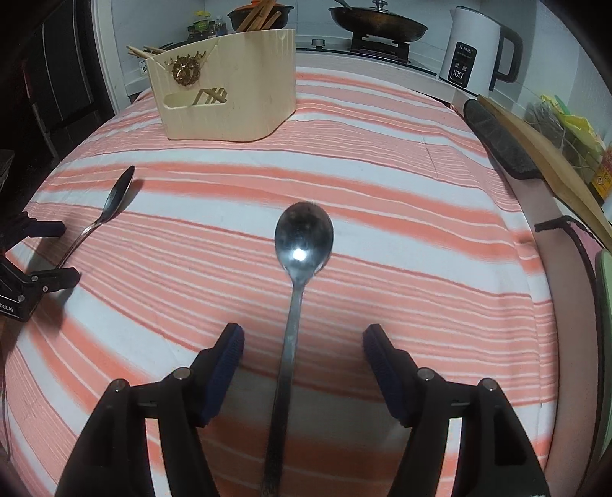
Input: i need the depth for pixel x=208, y=100
[cm]
Output: 18.9 cm
Input: Tell me if pixel x=381, y=349 is nearer to the camera than 4 cm.
Output: no
Input: Ranking pixel x=230, y=299 and pixel x=403, y=406 by distance from the camera, which comes out farther?
Output: pixel x=230, y=299
Input: whether pixel x=386, y=101 is farther from the viewer than pixel x=428, y=228
Output: yes
Input: Pixel x=285, y=163 is how far from the camera in cm?
Output: 20.0 cm
Input: Measure how far pixel x=428, y=228 and pixel x=381, y=349 are from each other. [cm]
Output: 11.0 cm
Input: What's the distance between pixel x=403, y=406 and pixel x=208, y=100 in cm?
Output: 28.7 cm
